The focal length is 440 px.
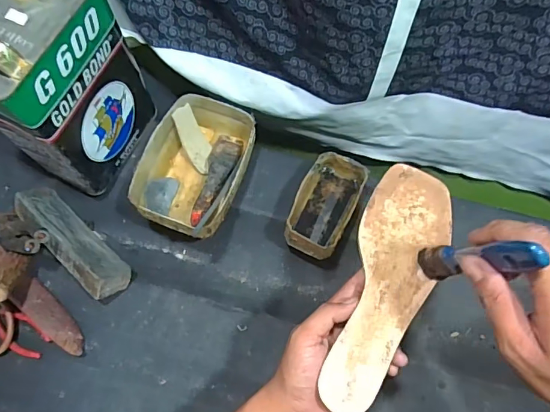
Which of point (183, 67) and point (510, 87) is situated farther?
point (183, 67)

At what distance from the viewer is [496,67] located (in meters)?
0.661

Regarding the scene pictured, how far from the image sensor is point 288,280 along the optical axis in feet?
2.040

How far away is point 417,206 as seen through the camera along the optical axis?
0.429 meters

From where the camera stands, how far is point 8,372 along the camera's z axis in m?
0.532

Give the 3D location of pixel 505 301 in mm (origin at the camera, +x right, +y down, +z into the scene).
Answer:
(147, 62, 281)

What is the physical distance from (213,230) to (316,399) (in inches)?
10.02

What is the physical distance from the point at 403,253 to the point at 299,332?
0.405ft

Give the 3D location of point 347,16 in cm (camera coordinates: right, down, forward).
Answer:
(9.1, -23.6, 57.6)

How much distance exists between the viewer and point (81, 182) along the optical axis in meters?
0.598

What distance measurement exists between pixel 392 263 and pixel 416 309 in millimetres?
46

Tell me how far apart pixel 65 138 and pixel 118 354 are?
0.273 metres

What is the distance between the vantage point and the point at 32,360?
537 millimetres

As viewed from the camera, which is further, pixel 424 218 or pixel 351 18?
pixel 351 18

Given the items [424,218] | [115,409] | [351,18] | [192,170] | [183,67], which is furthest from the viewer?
[183,67]

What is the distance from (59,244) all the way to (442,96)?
634 millimetres

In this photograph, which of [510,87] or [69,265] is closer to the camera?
[69,265]

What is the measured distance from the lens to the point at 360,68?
2.158ft

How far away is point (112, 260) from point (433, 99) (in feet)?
1.878

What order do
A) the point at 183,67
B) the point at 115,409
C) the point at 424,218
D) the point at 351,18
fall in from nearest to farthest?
the point at 424,218
the point at 115,409
the point at 351,18
the point at 183,67

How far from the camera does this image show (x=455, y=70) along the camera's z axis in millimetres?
688

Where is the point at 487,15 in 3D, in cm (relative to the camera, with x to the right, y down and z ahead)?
(27.0, -24.0, 58.9)

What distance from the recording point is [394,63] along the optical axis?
65.6cm
